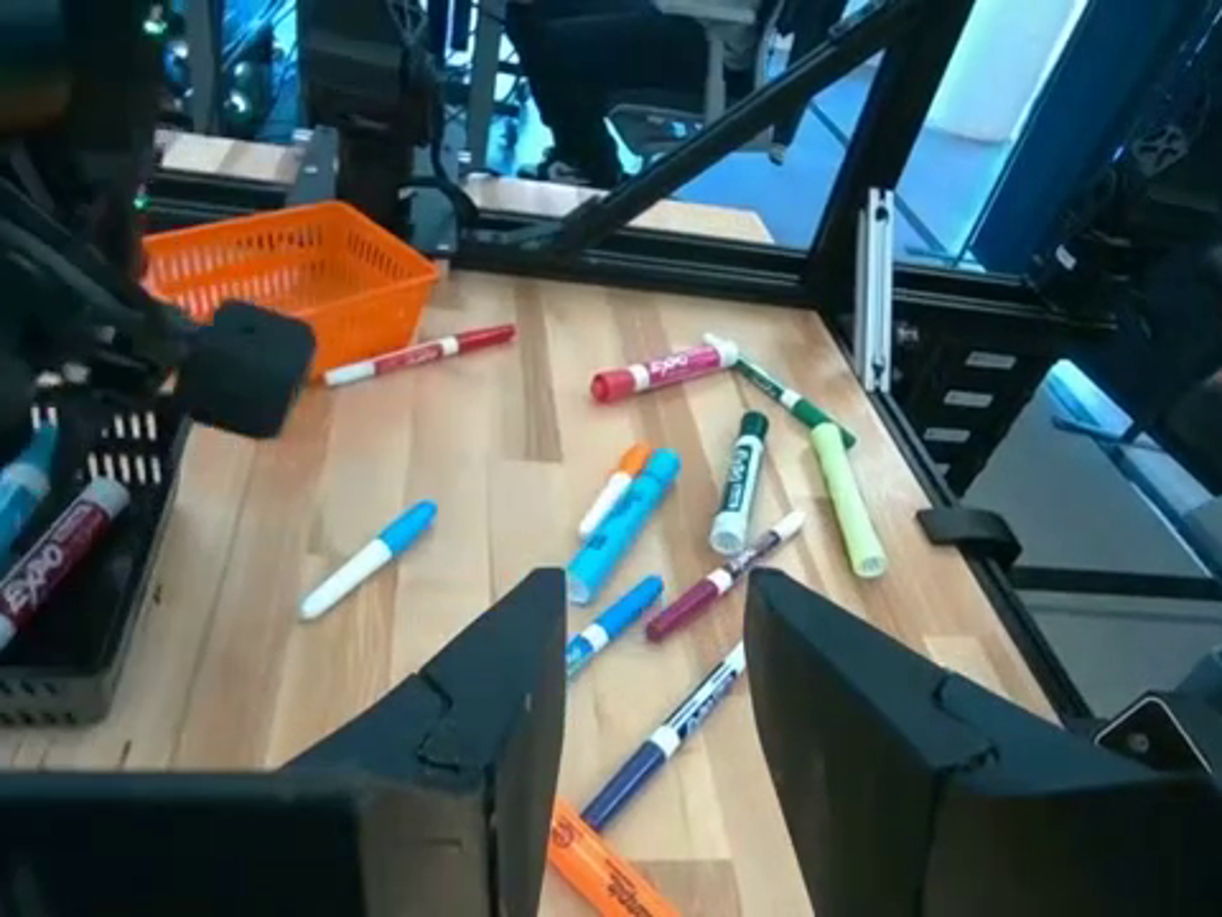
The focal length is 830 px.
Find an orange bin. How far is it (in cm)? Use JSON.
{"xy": [311, 263], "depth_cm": 55.5}
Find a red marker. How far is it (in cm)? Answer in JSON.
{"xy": [474, 340], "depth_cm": 53.6}
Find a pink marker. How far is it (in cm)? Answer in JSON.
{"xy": [691, 365], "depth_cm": 55.3}
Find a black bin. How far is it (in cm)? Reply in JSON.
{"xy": [47, 686], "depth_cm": 27.4}
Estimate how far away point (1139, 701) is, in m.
0.355
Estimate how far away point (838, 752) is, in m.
0.077
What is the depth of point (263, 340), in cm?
30.7
